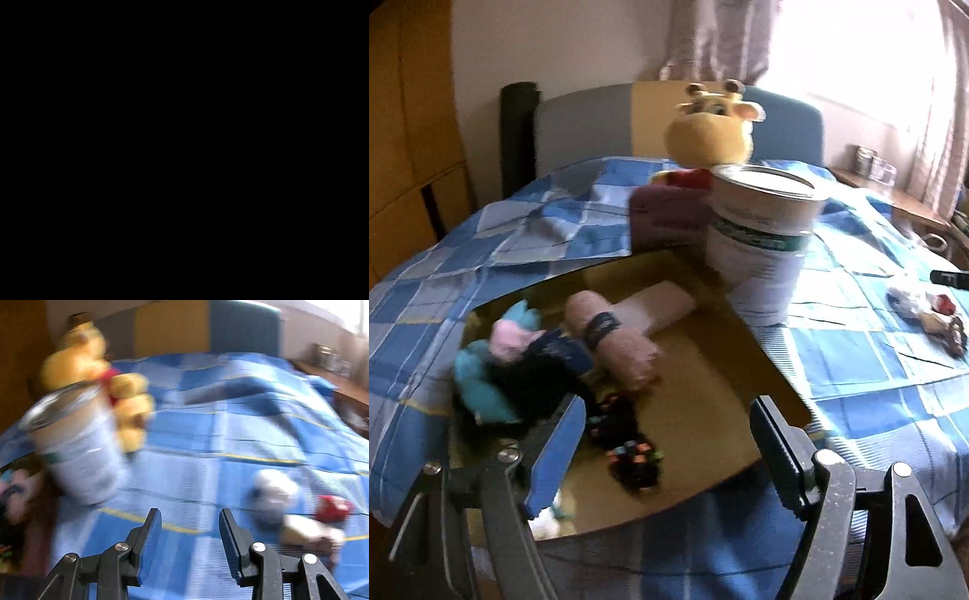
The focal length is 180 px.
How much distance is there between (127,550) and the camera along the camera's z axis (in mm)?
71

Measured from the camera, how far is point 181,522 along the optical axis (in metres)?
0.234

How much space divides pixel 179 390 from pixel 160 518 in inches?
21.17

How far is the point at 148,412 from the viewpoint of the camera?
0.342 meters

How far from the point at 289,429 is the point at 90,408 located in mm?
396

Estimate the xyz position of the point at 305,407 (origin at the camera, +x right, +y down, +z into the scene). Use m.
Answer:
(0.330, -0.126, 0.402)

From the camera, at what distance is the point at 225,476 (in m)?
0.290

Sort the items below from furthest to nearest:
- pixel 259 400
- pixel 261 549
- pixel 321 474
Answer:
pixel 259 400, pixel 321 474, pixel 261 549

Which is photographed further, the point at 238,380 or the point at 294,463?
the point at 238,380

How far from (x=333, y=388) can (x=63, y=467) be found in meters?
0.934

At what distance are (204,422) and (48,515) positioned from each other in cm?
37.5

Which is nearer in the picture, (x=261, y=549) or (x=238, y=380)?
(x=261, y=549)

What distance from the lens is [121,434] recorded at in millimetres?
300

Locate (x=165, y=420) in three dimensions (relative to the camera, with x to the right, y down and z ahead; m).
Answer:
(-0.045, -0.071, 0.416)

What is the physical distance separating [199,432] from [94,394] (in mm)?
235

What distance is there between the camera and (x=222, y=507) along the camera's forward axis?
0.816 feet

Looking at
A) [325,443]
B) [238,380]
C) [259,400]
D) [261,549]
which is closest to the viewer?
[261,549]

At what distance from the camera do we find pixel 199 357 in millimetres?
718

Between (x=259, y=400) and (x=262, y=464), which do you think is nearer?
(x=262, y=464)

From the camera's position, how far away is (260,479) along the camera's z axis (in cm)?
24.5

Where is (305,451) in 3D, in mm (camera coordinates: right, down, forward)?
(258, -2, 318)

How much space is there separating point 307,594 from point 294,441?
0.371 m

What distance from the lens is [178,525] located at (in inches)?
9.11
